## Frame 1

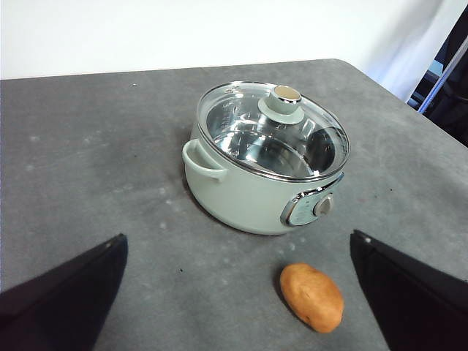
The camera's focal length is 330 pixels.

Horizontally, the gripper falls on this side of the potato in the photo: left
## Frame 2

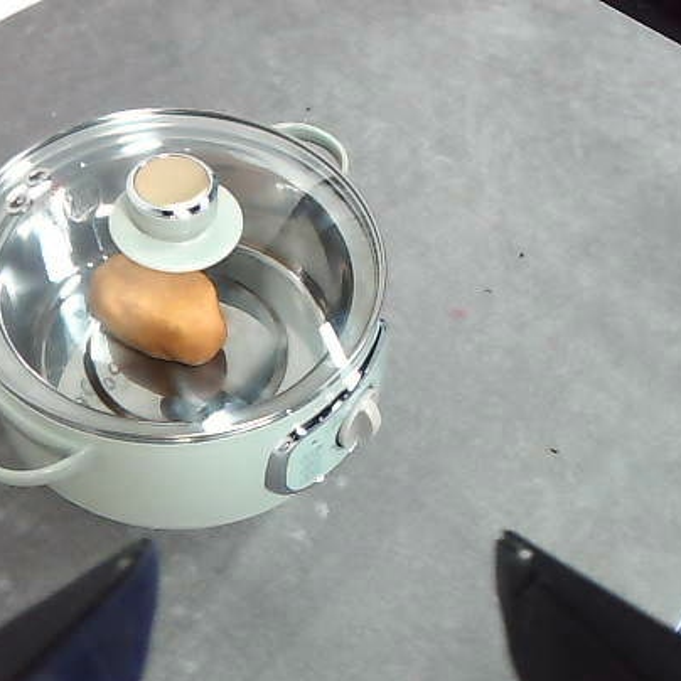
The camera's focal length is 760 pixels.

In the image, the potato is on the left.
